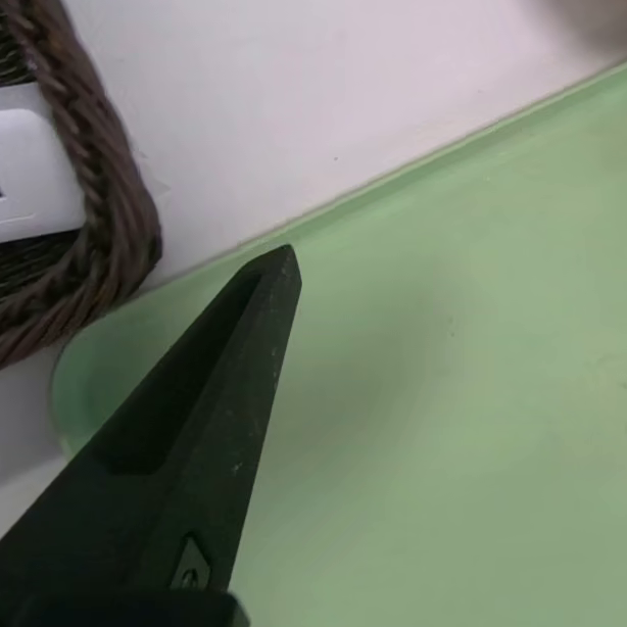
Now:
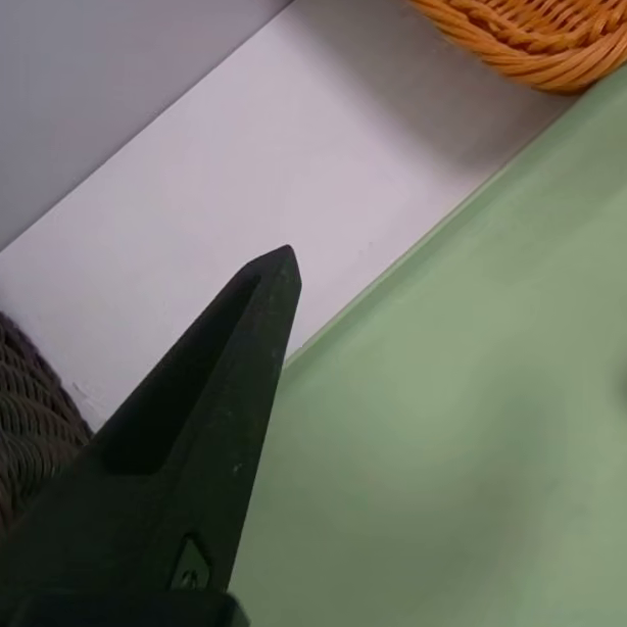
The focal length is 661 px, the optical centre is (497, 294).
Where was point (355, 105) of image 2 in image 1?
out of view
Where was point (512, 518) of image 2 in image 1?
[563, 378]
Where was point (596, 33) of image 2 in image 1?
out of view
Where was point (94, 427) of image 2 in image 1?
[150, 189]
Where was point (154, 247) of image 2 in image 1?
[247, 25]
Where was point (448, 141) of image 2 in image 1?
[579, 16]
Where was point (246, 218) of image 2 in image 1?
[355, 25]
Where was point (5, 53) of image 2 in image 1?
out of view
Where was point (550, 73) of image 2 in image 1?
out of view
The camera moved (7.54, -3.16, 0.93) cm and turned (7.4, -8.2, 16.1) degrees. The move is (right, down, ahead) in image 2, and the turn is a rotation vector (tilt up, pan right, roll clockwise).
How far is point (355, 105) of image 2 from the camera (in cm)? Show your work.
In image 1: out of view, so can't triangulate
Depth by eye ≈ 33.5 cm
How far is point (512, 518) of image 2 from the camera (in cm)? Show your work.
In image 1: (563, 378)
Lens distortion: small
Corrected for the turn = (563, 378) rotated by (-7.4, 8.2, -16.1) degrees = (697, 433)
Parallax in x = 697 − 512 = 185 px
Pixels from centre = 697 − 497 = 200 px
Depth = (focal length × move right − pixels from centre × move ahead) / parallax = (661 × 7.54 − 200 × 0.93) / 185 = (4983.94 − 186) / 185 = 4797.94 / 185 = 25.9 cm
